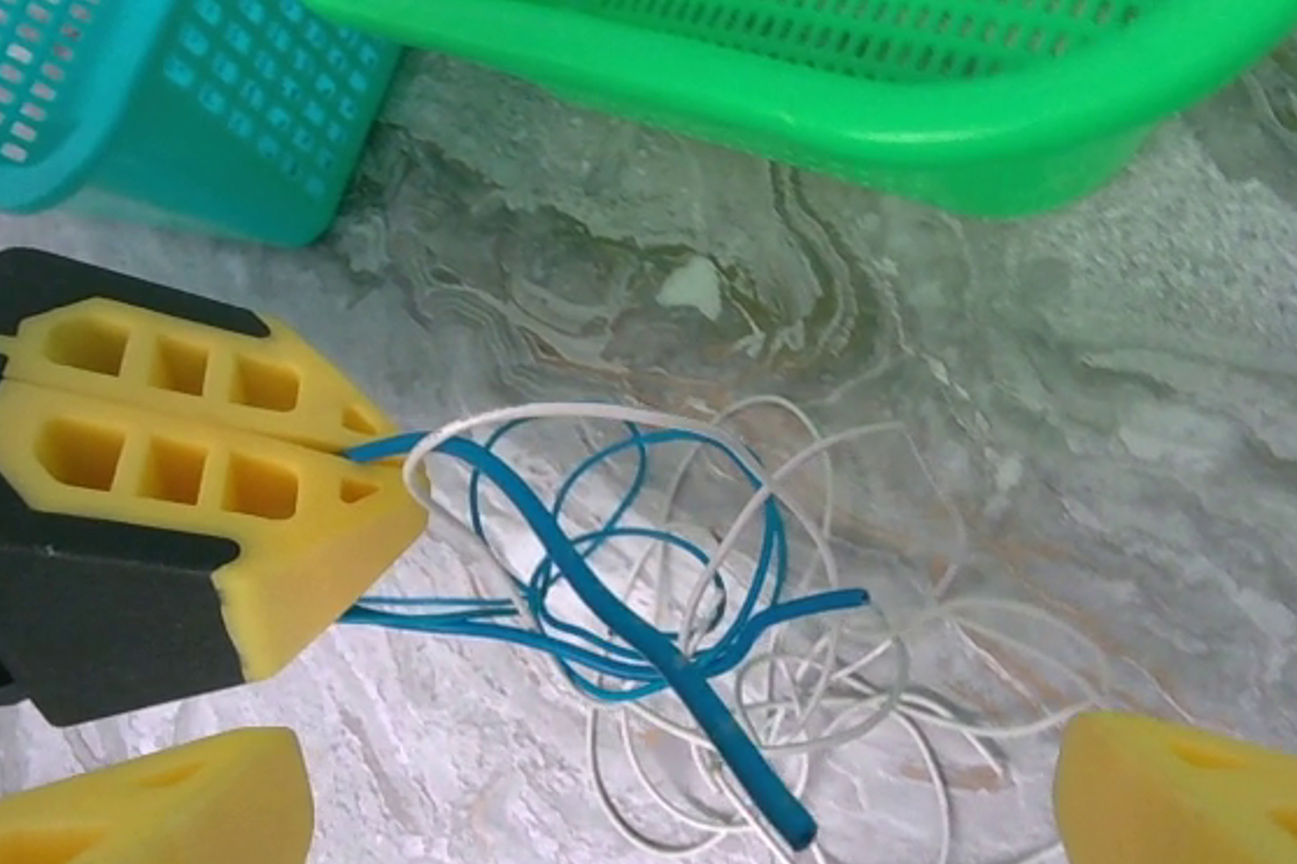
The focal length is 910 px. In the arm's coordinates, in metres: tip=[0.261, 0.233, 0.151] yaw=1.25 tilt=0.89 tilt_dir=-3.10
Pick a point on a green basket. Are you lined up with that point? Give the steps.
Green basket: pixel (939, 33)
Spot straight below the gripper: (918, 762)
Offset right in the image ~ 0.030 m
Offset up in the image ~ 0.192 m
Image right, in the arm's axes = (cos(yaw), sin(yaw)) = (cos(1.25), sin(1.25)) = (0.315, 0.949)
Image up, in the arm's axes = (-sin(yaw), cos(yaw)) = (-0.949, 0.315)
Move = offset right * image right + offset up * image up = 0.030 * (0.315, 0.949) + 0.192 * (-0.949, 0.315) = (-0.173, 0.089) m
New position = tip + move = (0.261, 0.233) + (-0.173, 0.089) = (0.088, 0.322) m
Distance to move = sqrt((-0.173)**2 + 0.089**2) = 0.195 m
Lined up (within 0.02 m)? 0.195 >= 0.02, so no
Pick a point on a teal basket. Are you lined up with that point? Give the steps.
Teal basket: pixel (126, 68)
Spot straight below the gripper: (918, 762)
Offset right in the image ~ -0.161 m
Offset up in the image ~ 0.170 m
Image right, in the arm's axes = (cos(yaw), sin(yaw)) = (cos(1.25), sin(1.25)) = (0.315, 0.949)
Image up, in the arm's axes = (-sin(yaw), cos(yaw)) = (-0.949, 0.315)
Move = offset right * image right + offset up * image up = -0.161 * (0.315, 0.949) + 0.170 * (-0.949, 0.315) = (-0.212, -0.099) m
New position = tip + move = (0.261, 0.233) + (-0.212, -0.099) = (0.049, 0.134) m
Distance to move = sqrt((-0.212)**2 + (-0.099)**2) = 0.234 m
Lined up (within 0.02 m)? 0.234 >= 0.02, so no
